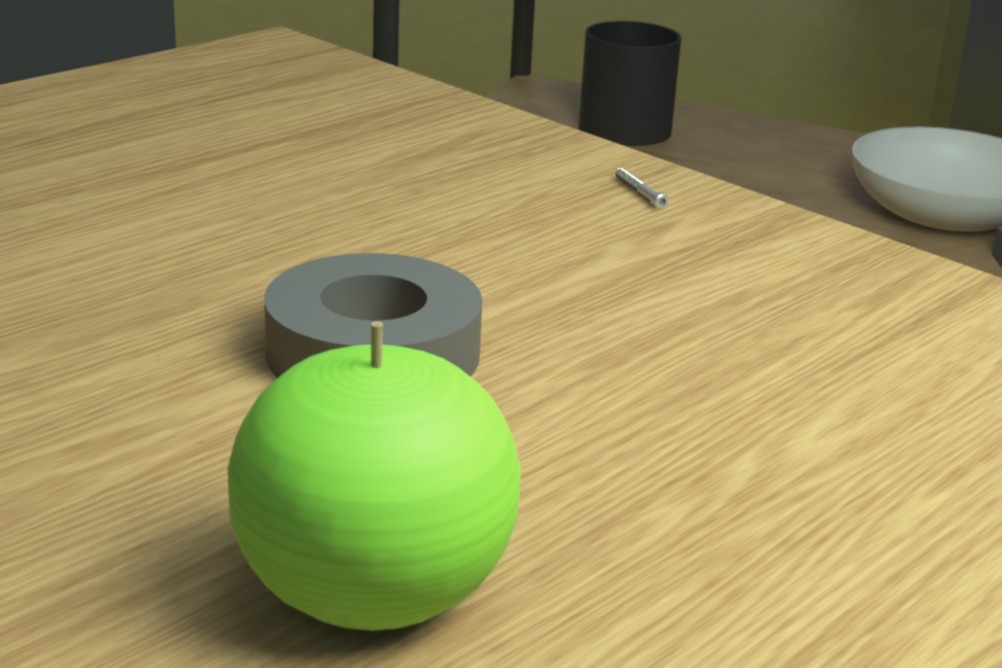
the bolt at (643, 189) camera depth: 597mm.
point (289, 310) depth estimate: 455mm.
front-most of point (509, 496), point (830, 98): Point (509, 496).
